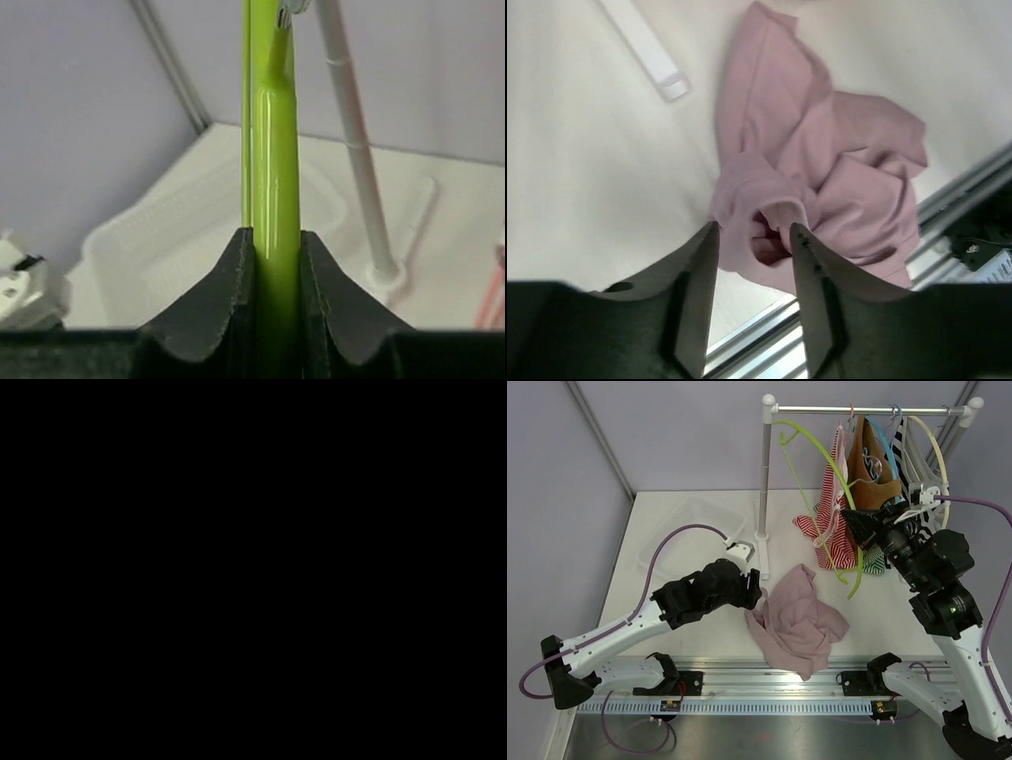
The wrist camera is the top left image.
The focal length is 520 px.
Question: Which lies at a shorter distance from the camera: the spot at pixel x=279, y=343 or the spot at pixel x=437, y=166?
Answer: The spot at pixel x=279, y=343.

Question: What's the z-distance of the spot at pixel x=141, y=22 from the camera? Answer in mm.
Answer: Around 983 mm.

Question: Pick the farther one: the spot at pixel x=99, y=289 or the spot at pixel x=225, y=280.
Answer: The spot at pixel x=99, y=289.

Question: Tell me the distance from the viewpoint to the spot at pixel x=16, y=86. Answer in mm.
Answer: Around 834 mm.

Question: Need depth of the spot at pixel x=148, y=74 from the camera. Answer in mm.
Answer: Around 1025 mm.

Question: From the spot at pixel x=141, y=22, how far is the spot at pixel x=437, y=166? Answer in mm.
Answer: Around 602 mm.

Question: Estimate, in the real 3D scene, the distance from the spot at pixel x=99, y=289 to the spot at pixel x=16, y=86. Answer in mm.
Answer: Around 362 mm.

